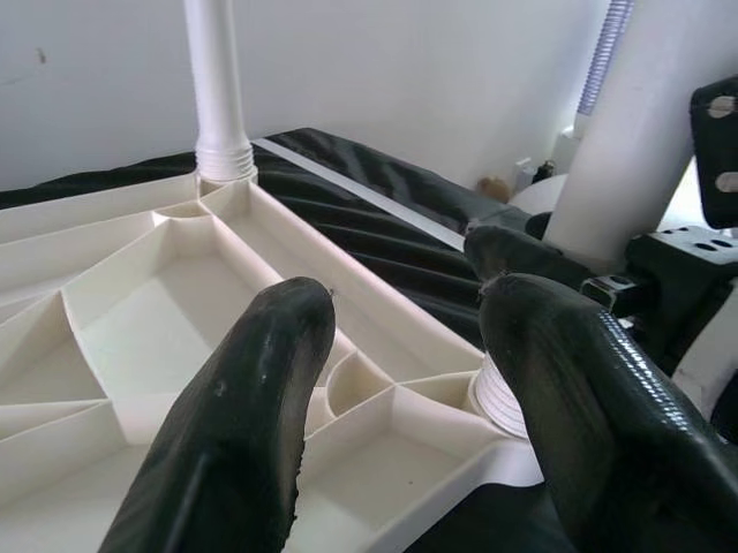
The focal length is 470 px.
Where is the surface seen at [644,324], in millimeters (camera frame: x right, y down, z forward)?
(92, 16, 158)

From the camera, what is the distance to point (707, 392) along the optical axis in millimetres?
139

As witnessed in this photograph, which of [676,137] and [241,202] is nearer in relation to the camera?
[676,137]

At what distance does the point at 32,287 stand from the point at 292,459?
27.0cm

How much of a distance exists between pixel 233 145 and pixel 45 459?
0.260 meters

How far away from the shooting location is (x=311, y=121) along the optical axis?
63.7 cm

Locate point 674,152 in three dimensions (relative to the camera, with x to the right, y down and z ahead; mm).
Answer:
(98, -41, 152)

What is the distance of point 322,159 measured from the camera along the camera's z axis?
54.3 centimetres

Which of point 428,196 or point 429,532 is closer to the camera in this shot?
point 429,532

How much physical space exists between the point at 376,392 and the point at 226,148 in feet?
0.803

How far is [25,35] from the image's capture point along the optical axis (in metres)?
0.381

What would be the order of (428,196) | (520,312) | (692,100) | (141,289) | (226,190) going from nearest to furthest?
(520,312), (692,100), (141,289), (226,190), (428,196)

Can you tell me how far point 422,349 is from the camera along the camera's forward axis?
266 millimetres

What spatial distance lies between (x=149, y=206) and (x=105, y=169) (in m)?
0.159

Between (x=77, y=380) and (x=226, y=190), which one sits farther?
(x=226, y=190)

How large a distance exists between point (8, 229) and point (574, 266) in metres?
0.329

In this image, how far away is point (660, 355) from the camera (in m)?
0.153

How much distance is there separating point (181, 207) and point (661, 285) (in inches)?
12.10

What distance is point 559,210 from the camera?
0.181 meters

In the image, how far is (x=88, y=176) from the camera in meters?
0.426

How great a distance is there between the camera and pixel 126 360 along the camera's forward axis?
239 mm

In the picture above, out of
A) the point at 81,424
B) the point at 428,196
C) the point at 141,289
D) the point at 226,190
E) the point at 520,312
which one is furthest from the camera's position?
the point at 428,196

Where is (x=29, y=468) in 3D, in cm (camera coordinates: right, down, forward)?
(-13.8, 7.6, 18.8)
